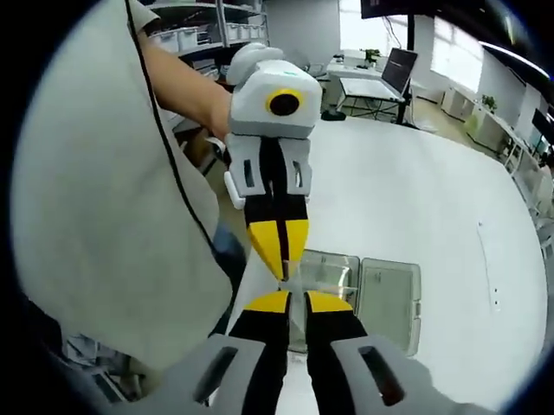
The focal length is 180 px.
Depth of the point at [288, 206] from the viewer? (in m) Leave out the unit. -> 0.148
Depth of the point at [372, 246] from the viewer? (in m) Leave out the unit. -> 0.324
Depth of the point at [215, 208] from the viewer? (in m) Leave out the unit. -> 0.296
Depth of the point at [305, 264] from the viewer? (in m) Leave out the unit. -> 0.317
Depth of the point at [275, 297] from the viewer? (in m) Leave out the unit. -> 0.097
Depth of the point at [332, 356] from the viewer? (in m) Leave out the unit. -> 0.049
